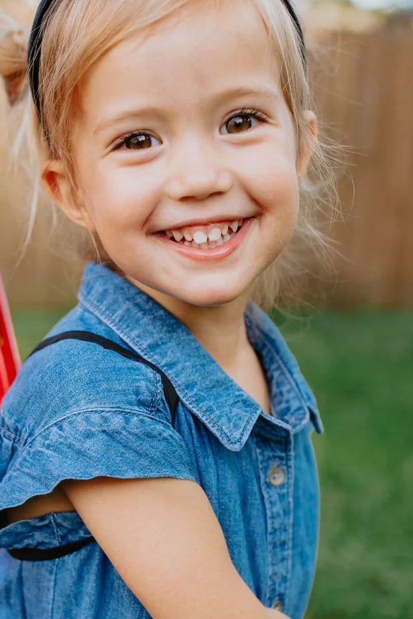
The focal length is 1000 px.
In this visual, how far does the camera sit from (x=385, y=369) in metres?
6.07

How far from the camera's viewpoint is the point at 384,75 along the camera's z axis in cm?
788

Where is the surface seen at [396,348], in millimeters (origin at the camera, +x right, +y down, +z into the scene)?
(1246, 259, 6691)

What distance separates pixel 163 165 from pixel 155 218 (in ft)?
0.18

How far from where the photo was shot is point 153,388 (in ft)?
3.41

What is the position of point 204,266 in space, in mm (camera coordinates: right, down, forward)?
(-3, -46, 1102)

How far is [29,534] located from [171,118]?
460mm

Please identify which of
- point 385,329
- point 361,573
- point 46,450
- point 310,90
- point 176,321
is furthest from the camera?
point 385,329

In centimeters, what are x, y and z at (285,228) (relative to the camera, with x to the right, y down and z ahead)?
(9, -9, 115)

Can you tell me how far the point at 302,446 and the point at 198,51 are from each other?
54cm

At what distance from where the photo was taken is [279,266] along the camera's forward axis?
163 cm

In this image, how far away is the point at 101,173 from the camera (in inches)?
43.2

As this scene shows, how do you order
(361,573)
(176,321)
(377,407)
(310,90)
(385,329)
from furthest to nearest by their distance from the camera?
1. (385,329)
2. (377,407)
3. (361,573)
4. (310,90)
5. (176,321)

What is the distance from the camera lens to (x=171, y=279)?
1.10 m

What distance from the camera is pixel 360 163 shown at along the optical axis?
794 cm

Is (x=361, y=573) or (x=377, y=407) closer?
(x=361, y=573)

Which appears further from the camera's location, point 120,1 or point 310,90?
point 310,90

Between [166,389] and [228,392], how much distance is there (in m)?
0.09

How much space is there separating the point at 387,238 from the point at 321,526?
4588 millimetres

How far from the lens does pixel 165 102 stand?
1.06m

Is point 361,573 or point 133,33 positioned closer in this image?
point 133,33

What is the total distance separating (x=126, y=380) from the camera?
102 cm

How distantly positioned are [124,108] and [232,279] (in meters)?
0.22
